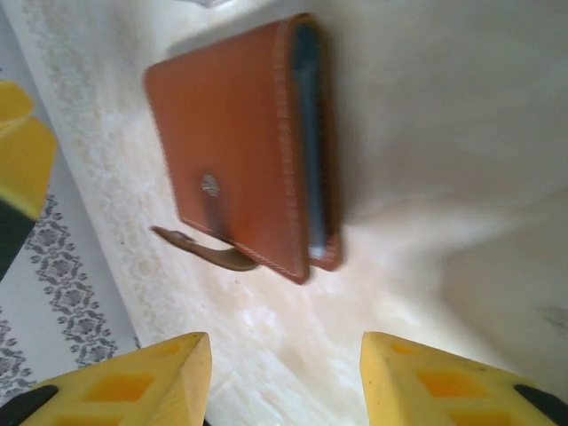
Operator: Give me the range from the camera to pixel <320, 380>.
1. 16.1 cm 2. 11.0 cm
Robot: 1. 16.1 cm
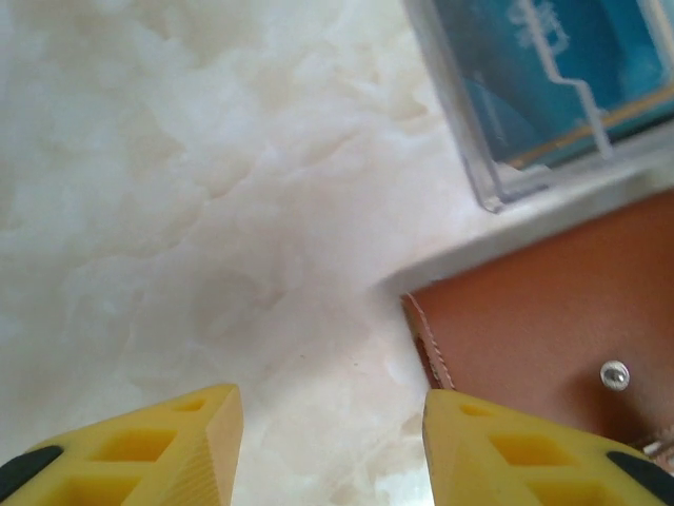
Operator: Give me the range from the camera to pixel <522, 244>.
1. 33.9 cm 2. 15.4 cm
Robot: 2. 15.4 cm
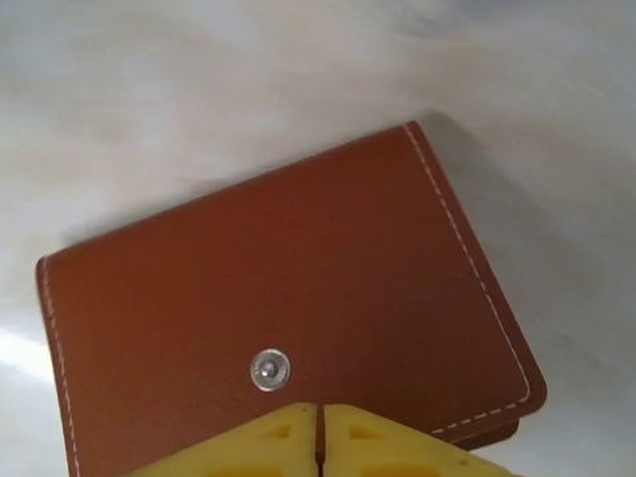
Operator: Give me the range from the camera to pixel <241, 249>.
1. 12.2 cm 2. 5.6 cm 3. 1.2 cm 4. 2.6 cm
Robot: 1. 12.2 cm
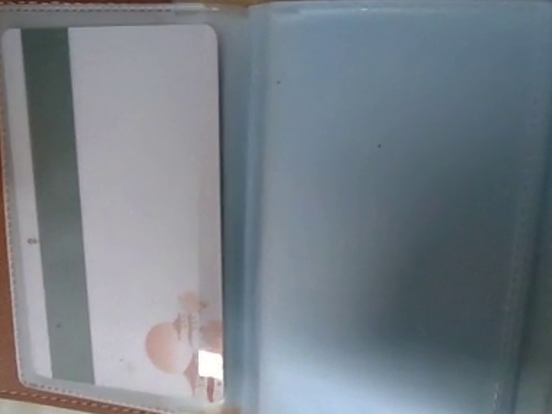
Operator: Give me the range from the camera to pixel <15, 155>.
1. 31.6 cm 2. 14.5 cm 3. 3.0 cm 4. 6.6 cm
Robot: 2. 14.5 cm
